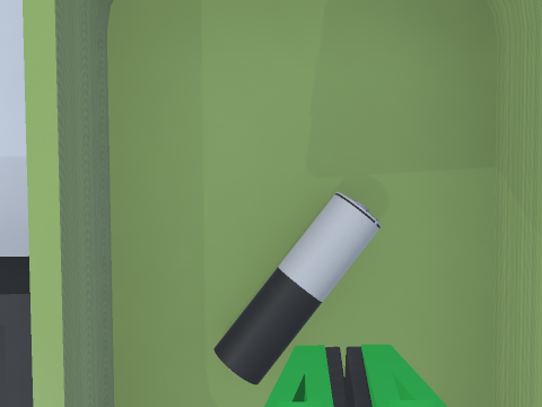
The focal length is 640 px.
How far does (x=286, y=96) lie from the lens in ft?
0.693

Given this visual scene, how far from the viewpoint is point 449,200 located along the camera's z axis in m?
0.219

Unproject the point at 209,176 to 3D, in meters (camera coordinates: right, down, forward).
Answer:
(-0.020, -0.009, 0.210)

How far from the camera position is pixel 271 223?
0.699 feet

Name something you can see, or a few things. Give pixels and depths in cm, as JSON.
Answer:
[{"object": "battery", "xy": [297, 288], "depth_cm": 19.7}, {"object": "bin", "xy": [300, 115], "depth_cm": 21.2}]

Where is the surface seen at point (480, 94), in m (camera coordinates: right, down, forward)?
(0.072, -0.038, 0.218)

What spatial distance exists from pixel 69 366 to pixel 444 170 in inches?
5.39

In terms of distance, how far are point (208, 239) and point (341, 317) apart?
0.173 ft

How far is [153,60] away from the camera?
207mm

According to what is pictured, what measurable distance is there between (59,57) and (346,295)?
0.404ft

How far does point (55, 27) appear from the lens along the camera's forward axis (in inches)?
5.38

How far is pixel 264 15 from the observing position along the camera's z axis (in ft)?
0.687

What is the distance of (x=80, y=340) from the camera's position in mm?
159

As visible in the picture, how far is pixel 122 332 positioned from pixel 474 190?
129mm

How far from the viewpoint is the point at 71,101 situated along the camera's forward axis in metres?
0.151
